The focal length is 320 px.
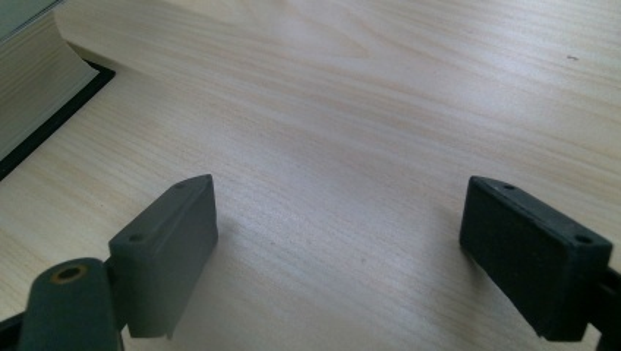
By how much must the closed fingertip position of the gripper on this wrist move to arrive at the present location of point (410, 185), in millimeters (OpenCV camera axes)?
(27, -3, 0)

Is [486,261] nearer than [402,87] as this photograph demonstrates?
Yes

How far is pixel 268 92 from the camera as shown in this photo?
133mm

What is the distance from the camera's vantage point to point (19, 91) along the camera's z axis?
4.42 inches

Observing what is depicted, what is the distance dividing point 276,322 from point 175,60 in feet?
0.39

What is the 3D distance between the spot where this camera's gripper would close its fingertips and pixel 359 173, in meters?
0.01

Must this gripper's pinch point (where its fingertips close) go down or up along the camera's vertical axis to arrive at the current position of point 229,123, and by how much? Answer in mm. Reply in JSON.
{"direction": "up", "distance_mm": 27}

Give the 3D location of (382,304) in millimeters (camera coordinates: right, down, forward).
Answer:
(21, 38, 94)

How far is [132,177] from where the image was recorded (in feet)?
0.38

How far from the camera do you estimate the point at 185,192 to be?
78mm

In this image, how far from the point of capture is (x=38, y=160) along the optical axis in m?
0.12

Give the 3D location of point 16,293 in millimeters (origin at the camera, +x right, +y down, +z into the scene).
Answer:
(-86, 35, 93)

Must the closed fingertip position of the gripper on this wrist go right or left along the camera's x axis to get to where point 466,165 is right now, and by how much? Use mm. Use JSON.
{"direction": "right", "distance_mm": 48}

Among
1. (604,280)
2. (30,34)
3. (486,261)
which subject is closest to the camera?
(604,280)

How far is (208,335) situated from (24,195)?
0.276 feet

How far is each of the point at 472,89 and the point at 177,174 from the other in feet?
0.40

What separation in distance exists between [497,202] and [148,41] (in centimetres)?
15.8

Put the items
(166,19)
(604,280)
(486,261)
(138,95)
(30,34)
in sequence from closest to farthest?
1. (604,280)
2. (486,261)
3. (30,34)
4. (138,95)
5. (166,19)

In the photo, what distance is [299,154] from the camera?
119 millimetres

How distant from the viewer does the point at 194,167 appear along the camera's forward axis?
4.58 inches

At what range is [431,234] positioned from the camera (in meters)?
0.10

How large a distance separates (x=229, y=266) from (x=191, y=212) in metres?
0.03

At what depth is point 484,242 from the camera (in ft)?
0.27

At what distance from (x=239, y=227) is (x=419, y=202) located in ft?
0.20

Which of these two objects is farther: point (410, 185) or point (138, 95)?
point (138, 95)

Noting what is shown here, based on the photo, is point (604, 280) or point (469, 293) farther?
point (469, 293)

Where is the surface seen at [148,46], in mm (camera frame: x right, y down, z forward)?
(-75, -60, 148)
